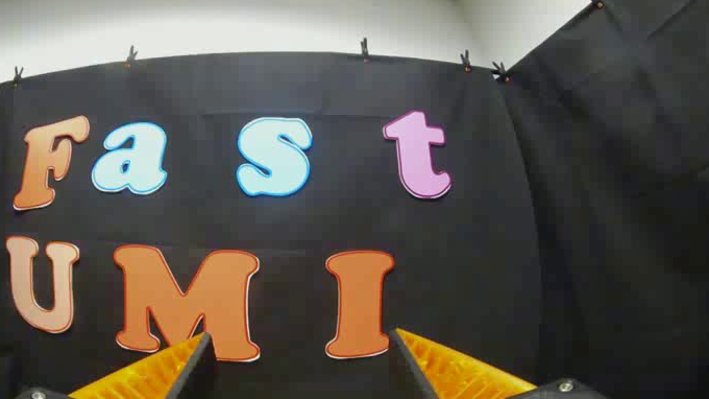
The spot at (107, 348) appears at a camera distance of 0.576 m.
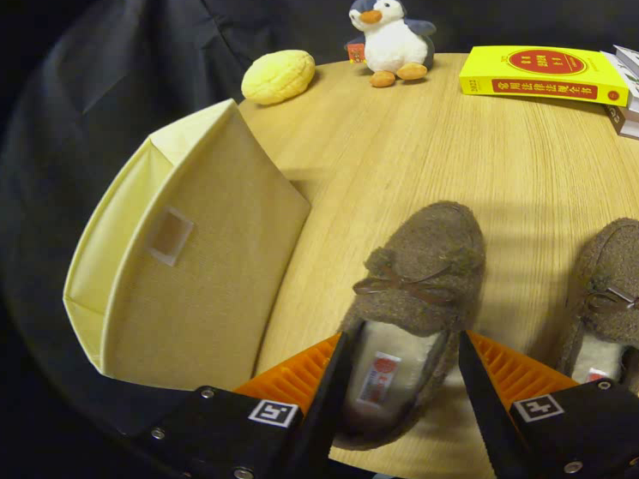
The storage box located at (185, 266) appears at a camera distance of 0.185 m.
